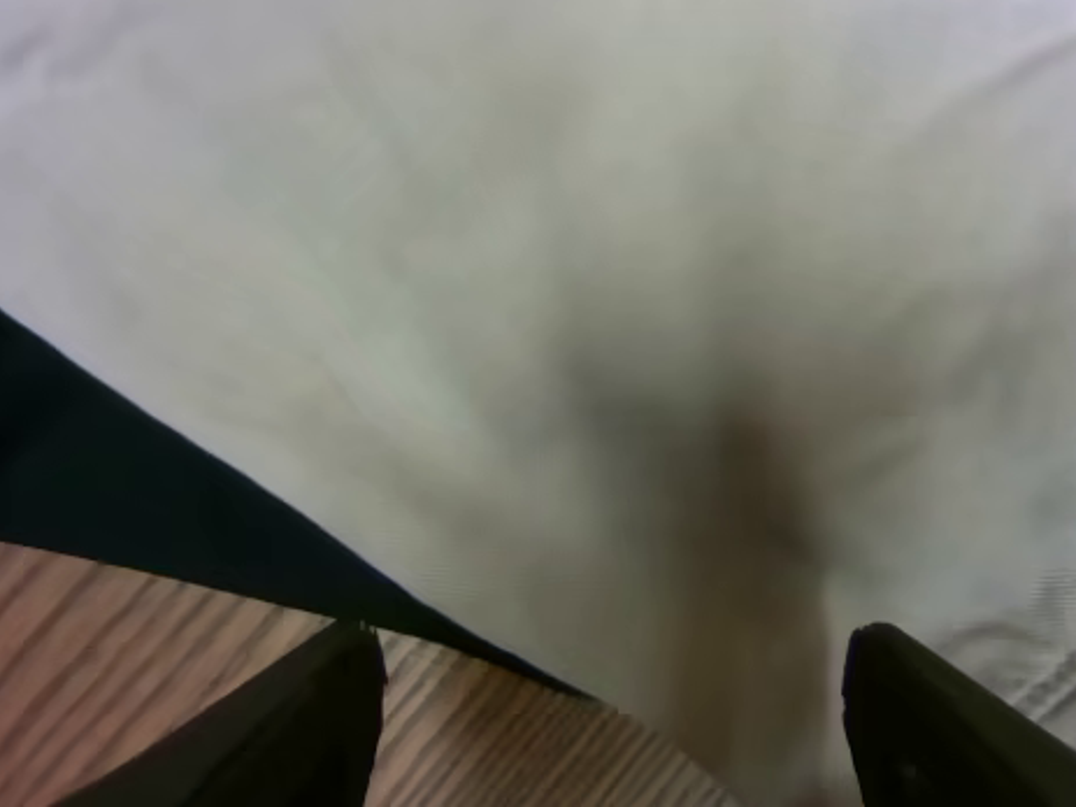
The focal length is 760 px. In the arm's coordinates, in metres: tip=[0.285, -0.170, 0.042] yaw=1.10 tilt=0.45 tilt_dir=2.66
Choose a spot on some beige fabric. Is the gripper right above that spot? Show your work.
Beige fabric: pixel (761, 305)
Going straight down, the gripper lands at: (610, 570)
Error right in the image ≈ 0.028 m
Error up in the image ≈ 0.050 m
Image right, in the arm's axes = (cos(yaw), sin(yaw)) = (cos(1.10), sin(1.10)) = (0.454, 0.891)
Image up, in the arm's axes = (-sin(yaw), cos(yaw)) = (-0.891, 0.454)
Move = error right * image right + error up * image up = 0.028 * (0.454, 0.891) + 0.050 * (-0.891, 0.454) = (-0.032, 0.048) m
Target = tip + move = (0.285, -0.170) + (-0.032, 0.048) = (0.253, -0.122) m
Distance to move = sqrt((-0.032)^2 + 0.048^2) = 0.058 m
Lined up (within 0.02 m)? 0.058 >= 0.02, so no
